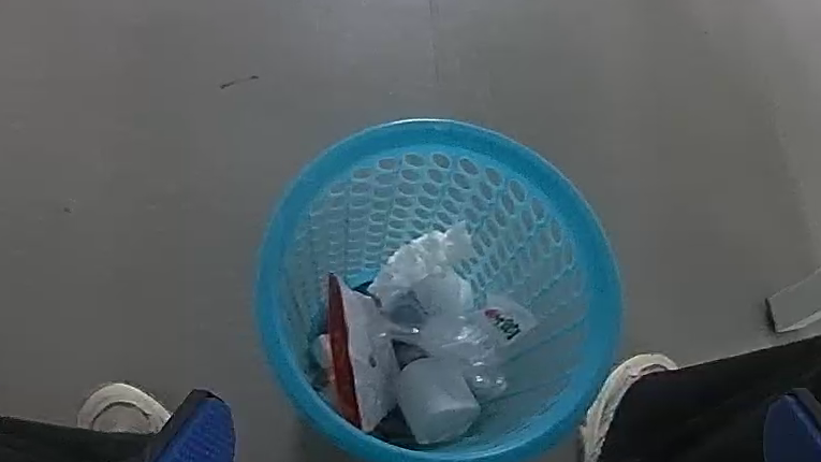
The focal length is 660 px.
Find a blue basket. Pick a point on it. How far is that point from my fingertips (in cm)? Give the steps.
Where the fingertips would meet: pixel (495, 390), depth ≈ 13.1 cm
Blue basket: pixel (395, 183), depth ≈ 55.5 cm
Forward = object depth − fingertip depth = 55.5 − 13.1 = 42.4 cm
Right of the fingertips ≈ -8.6 cm
Down from the fingertips ≈ -6.4 cm
Straight-line distance = √(forward² + right² + down²) = √(42.4² + (-8.6)² + (-6.4)²) = 43.7 cm
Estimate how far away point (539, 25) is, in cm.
94.5
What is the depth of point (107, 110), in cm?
69.5
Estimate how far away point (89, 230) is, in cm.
62.9
